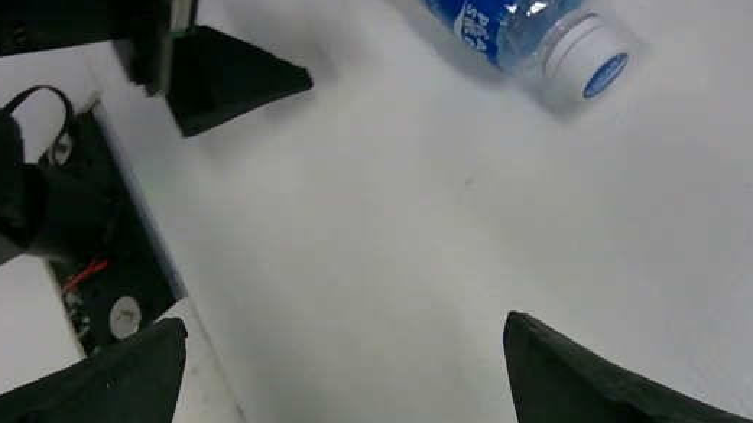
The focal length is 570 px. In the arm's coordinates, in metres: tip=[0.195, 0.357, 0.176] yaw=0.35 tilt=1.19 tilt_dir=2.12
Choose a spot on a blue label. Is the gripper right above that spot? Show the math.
Blue label: at (610, 71)
Where the gripper would land: (497, 367)
Gap right in the picture ≈ 0.069 m
Gap up in the picture ≈ 0.123 m
Picture right, in the arm's axes = (cos(yaw), sin(yaw)) = (cos(0.35), sin(0.35)) = (0.939, 0.343)
Picture up, in the arm's axes = (-sin(yaw), cos(yaw)) = (-0.343, 0.939)
Move = gap right × picture right + gap up × picture up = 0.069 × (0.939, 0.343) + 0.123 × (-0.343, 0.939) = (0.023, 0.139) m
Goal = tip + move = (0.195, 0.357) + (0.023, 0.139) = (0.218, 0.496) m
Length of the move = √(0.023² + 0.139²) = 0.141 m
Lined up (within 0.02 m)? 0.141 ≥ 0.02, so no
